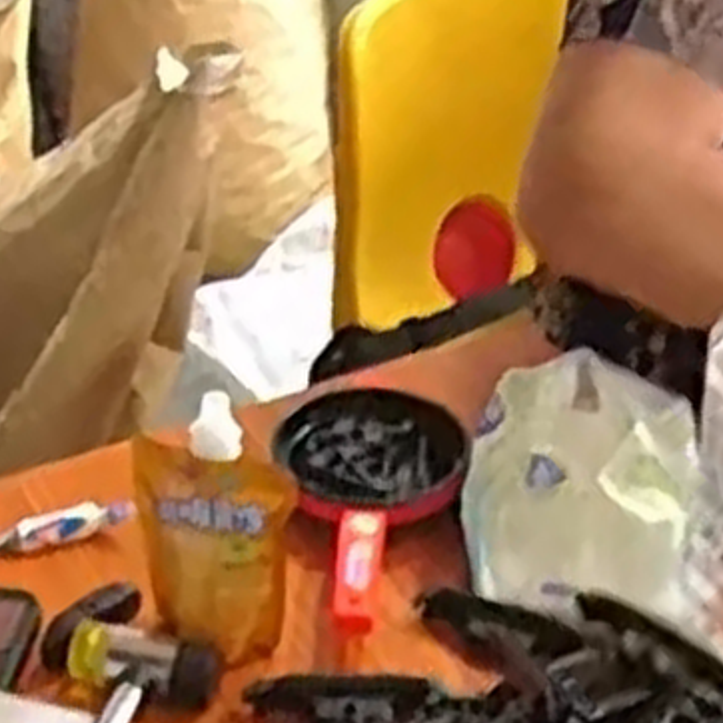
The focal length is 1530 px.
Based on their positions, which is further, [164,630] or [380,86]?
[380,86]

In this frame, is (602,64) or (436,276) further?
(436,276)

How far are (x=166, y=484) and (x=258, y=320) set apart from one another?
45.48 inches

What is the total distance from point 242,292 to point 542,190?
1116mm

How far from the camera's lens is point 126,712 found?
2.038ft

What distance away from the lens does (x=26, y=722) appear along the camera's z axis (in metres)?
0.587

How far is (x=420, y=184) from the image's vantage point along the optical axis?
121.4cm

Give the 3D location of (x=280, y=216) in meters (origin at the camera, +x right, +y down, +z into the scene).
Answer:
(-0.115, -0.206, 2.164)

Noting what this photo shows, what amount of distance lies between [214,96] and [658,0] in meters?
0.679

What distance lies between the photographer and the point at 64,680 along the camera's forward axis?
65.1 cm

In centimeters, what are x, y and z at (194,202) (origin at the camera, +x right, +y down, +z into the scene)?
(-14.8, -14.1, 134.6)

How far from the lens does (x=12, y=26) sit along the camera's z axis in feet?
6.844

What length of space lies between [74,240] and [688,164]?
3.172 feet

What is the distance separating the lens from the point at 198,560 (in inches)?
26.05

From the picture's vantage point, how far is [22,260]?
1.582m

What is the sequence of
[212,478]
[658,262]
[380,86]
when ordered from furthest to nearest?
[380,86] > [658,262] > [212,478]

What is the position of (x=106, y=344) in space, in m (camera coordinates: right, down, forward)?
(-0.226, -0.015, 1.356)

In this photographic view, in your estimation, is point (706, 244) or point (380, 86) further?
point (380, 86)

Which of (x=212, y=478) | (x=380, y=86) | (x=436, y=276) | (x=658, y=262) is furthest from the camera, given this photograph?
(x=436, y=276)

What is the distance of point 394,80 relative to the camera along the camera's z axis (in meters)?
1.148

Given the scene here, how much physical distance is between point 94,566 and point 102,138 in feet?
2.767

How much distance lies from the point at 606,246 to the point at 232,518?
0.214m

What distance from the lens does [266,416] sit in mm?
806
